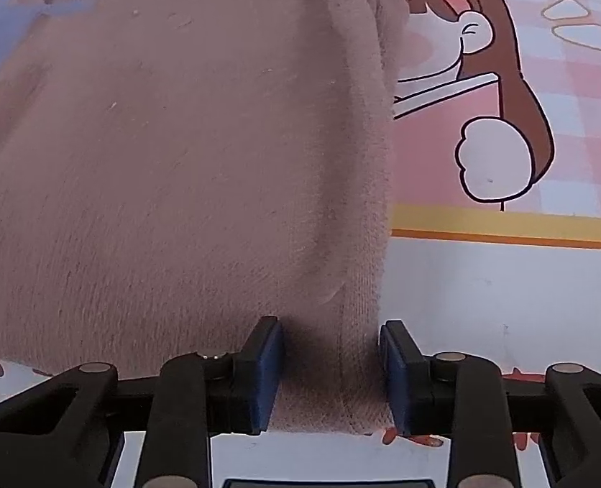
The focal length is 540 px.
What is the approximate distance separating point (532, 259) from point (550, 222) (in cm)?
1.9

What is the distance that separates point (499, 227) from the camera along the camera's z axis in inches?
7.55

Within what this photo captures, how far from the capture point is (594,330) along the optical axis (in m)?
0.17

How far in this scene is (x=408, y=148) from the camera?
0.707ft

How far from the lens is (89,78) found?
0.688 feet

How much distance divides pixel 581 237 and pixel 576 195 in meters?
0.02

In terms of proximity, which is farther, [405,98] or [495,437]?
[405,98]

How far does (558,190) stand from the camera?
0.649 ft

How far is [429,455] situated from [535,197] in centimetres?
10.9

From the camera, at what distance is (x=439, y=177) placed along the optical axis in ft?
0.68

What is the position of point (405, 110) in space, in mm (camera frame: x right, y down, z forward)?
(45, -58, 226)

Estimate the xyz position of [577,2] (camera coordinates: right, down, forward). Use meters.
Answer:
(0.161, -0.139, 0.260)

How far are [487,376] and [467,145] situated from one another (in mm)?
146

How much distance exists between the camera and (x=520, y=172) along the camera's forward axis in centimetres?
20.4

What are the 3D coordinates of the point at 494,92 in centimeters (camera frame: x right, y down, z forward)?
(8.8, -6.9, 22.7)

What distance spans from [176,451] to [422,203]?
0.15 metres

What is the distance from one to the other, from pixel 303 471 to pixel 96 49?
19.4 cm

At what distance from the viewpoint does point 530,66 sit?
23.5 centimetres

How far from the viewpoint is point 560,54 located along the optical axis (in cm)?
23.8
